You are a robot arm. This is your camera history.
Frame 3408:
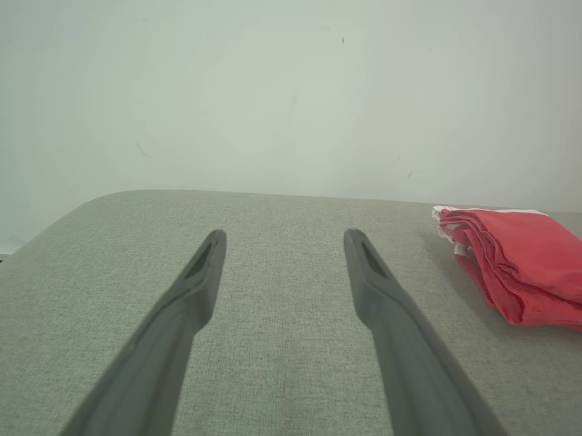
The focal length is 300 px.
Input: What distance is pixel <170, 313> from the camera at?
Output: 71 mm
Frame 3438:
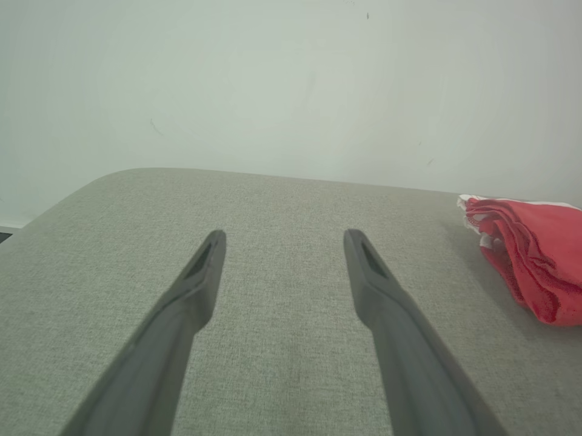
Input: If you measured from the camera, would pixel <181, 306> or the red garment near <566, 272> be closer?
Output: pixel <181, 306>
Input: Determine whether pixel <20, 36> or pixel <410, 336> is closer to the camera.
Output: pixel <410, 336>
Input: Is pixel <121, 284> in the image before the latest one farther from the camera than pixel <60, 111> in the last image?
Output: nope
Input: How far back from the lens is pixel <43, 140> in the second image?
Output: 637 mm
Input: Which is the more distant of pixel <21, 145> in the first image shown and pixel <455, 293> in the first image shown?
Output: pixel <21, 145> in the first image shown
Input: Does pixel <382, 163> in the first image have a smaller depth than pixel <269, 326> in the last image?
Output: nope
